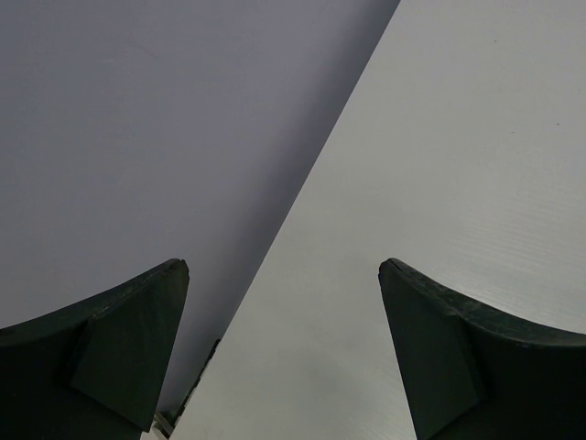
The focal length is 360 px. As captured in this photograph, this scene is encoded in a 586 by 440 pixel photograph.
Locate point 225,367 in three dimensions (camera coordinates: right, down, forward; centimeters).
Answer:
(-6.1, 12.3, 31.1)

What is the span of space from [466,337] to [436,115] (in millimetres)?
267

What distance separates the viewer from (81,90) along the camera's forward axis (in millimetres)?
222

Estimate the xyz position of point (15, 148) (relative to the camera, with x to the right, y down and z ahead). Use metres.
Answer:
(-0.163, -0.045, 0.206)

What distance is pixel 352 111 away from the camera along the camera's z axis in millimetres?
352

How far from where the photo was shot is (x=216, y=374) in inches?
12.30

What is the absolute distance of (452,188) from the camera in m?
0.273

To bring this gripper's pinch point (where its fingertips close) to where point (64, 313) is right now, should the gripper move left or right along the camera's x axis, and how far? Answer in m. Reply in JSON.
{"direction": "left", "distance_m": 0.051}

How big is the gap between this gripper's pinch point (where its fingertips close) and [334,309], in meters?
0.146

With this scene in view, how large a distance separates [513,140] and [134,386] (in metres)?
0.286

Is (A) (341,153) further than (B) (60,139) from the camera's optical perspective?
Yes

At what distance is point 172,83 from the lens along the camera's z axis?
0.264 meters

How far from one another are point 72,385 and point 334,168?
289 millimetres

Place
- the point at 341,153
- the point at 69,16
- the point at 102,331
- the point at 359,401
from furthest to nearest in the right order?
1. the point at 341,153
2. the point at 359,401
3. the point at 69,16
4. the point at 102,331

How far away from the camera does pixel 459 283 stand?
0.245 m

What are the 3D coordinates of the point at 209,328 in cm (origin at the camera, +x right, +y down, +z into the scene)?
(-8.4, 10.1, 34.9)

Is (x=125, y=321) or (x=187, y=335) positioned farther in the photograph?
(x=187, y=335)

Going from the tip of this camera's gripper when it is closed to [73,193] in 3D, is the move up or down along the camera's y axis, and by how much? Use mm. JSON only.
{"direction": "up", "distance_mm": 37}

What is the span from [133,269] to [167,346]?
0.603ft

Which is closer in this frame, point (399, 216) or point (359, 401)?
point (359, 401)

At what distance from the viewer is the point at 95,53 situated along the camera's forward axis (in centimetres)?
22.1

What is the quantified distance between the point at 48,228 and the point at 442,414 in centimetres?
24.9

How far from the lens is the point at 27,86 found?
20.1 cm

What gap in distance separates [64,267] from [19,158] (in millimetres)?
78

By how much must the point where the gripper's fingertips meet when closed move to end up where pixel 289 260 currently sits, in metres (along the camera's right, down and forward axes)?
(0.001, 0.015, 0.170)

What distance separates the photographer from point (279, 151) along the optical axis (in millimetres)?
368

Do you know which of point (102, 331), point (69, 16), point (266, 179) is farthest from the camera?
point (266, 179)
